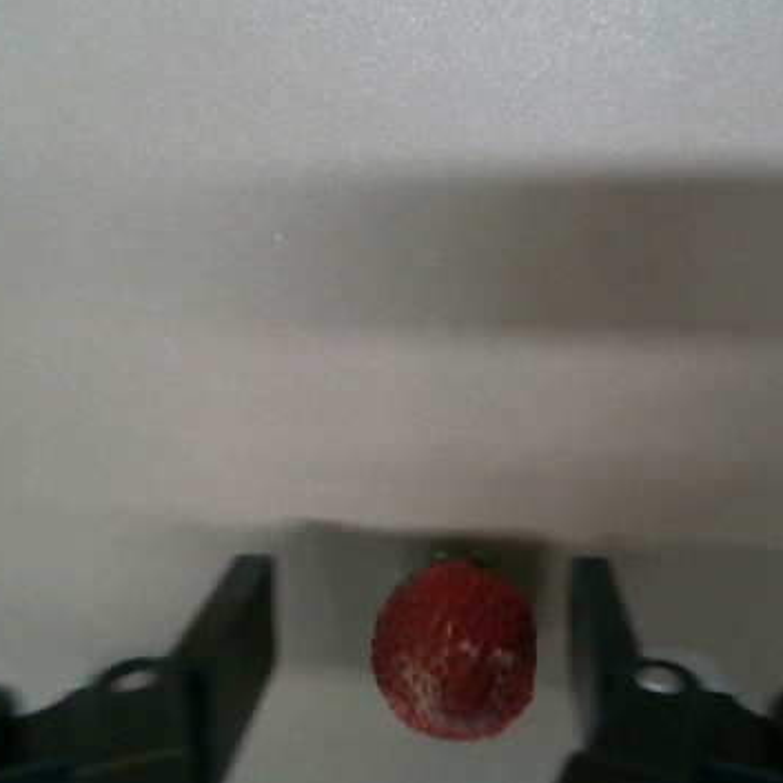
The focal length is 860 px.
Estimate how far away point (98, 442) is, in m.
0.176
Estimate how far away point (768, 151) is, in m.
0.144
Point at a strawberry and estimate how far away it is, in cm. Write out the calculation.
Location: (453, 637)
Edge pixels: (373, 649), (535, 649)
Apparent span = 535 - 373 = 162 px
Actual span ≈ 2.8 cm
Depth = focal length × actual span / apparent span = 860 × 2.8 / 162 = 14.9 cm
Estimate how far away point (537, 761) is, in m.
0.174
